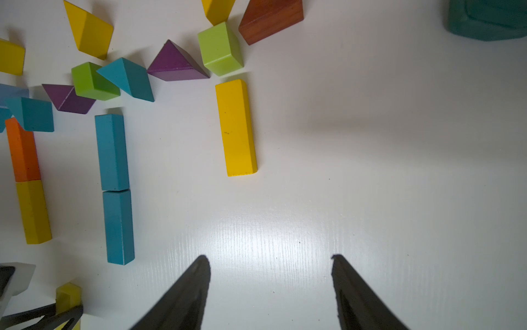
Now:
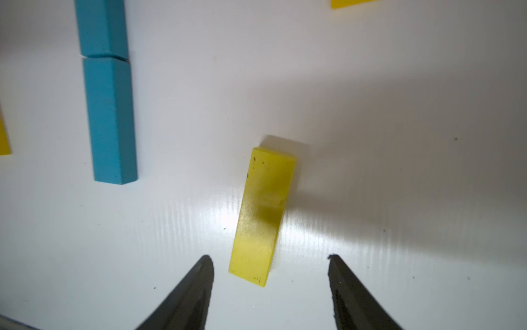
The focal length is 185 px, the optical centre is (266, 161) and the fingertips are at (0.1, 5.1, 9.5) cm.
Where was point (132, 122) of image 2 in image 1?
[132, 224]
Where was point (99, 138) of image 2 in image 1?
[111, 238]
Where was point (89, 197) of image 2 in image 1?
[103, 276]
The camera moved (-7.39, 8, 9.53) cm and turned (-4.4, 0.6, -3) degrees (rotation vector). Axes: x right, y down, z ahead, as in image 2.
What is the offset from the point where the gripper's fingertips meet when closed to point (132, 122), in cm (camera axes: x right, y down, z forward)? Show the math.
Match in image 1: (132, 224)
Lens distortion: small, but non-square pixels can throw off triangulation
Depth ≈ 15.1 cm
Right of the camera ≈ -11.0 cm
Down from the camera ≈ -3.0 cm
From the fingertips = (right, down, depth) − fingertips = (-11.0, -3.0, 15.1) − (0.1, 5.1, 9.5) = (-11.1, -8.1, 5.6) cm
Between the fingers? no
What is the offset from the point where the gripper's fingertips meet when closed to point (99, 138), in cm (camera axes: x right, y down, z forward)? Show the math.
Match in image 1: (111, 238)
Lens distortion: small, but non-square pixels can throw off triangulation
Depth ≈ 14.6 cm
Right of the camera ≈ -13.3 cm
Down from the camera ≈ -1.7 cm
From the fingertips = (right, down, depth) − fingertips = (-13.3, -1.7, 14.6) − (0.1, 5.1, 9.5) = (-13.4, -6.8, 5.1) cm
Between the fingers? no
